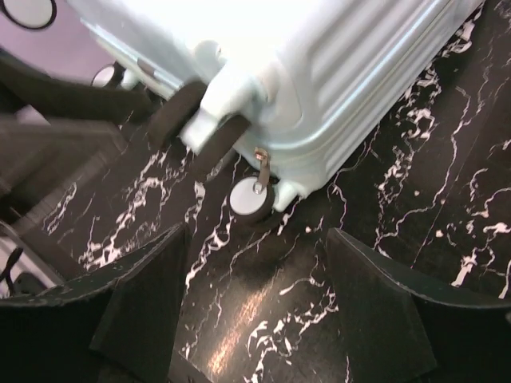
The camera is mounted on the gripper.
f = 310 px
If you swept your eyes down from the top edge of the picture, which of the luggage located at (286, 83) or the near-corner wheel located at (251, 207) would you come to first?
The luggage
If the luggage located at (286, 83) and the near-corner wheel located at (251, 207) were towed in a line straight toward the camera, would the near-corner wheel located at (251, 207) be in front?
No
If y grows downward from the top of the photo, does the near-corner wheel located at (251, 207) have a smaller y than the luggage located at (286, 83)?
No
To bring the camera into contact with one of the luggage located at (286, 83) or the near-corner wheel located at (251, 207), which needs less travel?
The luggage
